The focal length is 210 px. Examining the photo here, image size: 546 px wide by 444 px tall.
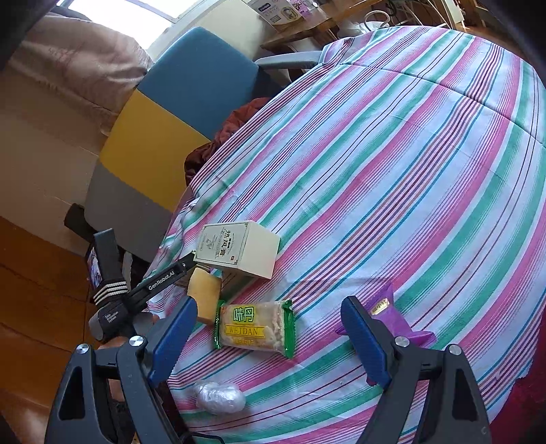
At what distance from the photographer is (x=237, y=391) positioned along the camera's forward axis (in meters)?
0.183

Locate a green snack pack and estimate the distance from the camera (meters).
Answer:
(254, 328), 0.196 meters

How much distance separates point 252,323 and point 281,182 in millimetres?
183

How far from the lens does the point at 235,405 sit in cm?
16.8

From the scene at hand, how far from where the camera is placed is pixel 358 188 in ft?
0.647

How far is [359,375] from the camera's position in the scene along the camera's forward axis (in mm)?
132

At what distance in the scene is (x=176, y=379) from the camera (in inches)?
10.85

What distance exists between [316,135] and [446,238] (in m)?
0.214

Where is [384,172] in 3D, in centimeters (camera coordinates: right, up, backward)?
(11.7, 6.7, -18.2)

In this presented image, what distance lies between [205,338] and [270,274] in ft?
0.472

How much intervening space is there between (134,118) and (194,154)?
42.4 centimetres

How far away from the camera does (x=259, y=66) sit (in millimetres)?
641

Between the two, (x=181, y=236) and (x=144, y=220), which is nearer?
(x=181, y=236)

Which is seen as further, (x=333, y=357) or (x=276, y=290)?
(x=276, y=290)

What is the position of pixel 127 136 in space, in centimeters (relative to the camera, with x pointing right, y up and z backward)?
(-60.7, 44.1, -67.5)

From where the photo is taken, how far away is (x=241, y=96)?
69.8cm

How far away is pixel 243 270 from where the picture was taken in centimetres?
20.4

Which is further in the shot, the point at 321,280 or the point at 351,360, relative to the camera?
the point at 321,280
